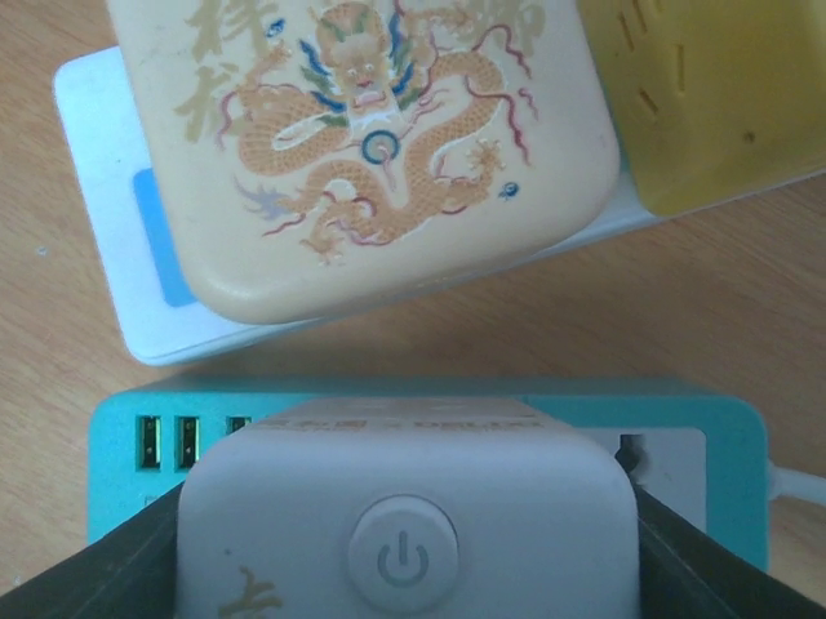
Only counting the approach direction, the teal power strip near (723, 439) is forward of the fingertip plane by 2 cm.
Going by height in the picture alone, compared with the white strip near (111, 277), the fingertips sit lower.
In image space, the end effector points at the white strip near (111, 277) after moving up.
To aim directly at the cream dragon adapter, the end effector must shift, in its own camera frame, up.
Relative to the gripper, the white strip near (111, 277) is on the left.
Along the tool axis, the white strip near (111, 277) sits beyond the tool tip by 4 cm.
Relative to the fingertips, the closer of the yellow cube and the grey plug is the grey plug.
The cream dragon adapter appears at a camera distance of 6 cm.
